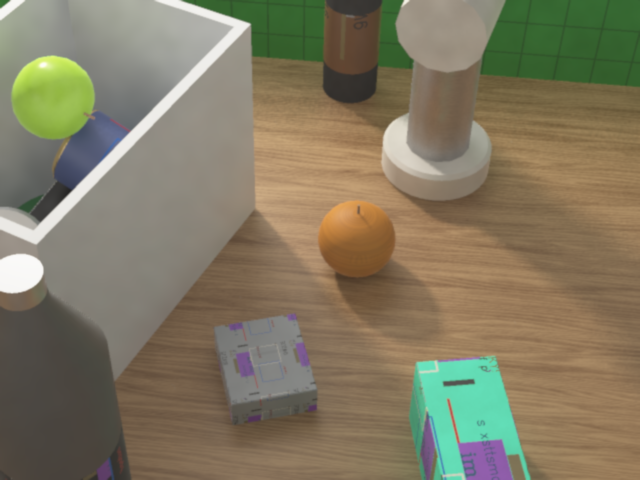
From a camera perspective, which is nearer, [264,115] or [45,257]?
[45,257]

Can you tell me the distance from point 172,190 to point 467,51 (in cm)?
29.2

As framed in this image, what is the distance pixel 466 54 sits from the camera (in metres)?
1.037

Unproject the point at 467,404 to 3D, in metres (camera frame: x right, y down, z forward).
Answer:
(0.114, 0.127, 0.897)

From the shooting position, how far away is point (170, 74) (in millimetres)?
1071

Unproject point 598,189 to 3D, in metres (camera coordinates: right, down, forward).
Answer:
(0.284, -0.052, 1.183)

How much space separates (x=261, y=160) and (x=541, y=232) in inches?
11.63

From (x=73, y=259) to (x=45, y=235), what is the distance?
0.051m

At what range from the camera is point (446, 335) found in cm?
104.4

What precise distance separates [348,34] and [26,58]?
0.339 m

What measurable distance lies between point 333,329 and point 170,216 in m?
0.182

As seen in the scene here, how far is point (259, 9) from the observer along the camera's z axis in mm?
1507

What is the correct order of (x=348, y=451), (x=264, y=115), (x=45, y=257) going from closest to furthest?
(x=45, y=257) → (x=348, y=451) → (x=264, y=115)

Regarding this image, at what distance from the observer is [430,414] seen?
0.890m

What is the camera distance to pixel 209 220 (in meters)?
1.063

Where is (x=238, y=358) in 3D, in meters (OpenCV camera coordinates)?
(-0.069, 0.101, 0.984)

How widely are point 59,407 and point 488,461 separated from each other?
333mm

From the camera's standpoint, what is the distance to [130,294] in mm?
969

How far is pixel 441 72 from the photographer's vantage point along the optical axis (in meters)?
1.077

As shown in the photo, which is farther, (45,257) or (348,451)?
(348,451)

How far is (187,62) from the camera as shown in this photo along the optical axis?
1.050 meters

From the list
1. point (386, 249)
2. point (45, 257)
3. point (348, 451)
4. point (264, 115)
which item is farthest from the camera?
point (264, 115)
